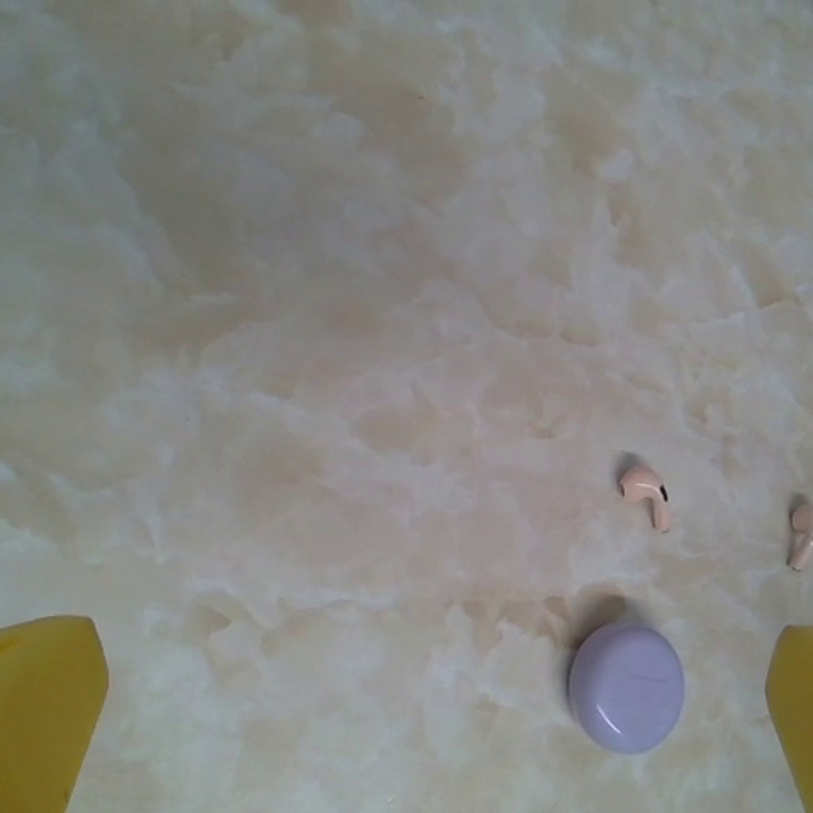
Does hugging the right side of the frame give less or more clearance from the closed purple case located at (x=627, y=683) than hugging the left side? less
To centre the closed purple case located at (x=627, y=683) in a zoomed-in view, which direction should the image itself be dragged, right or left? left
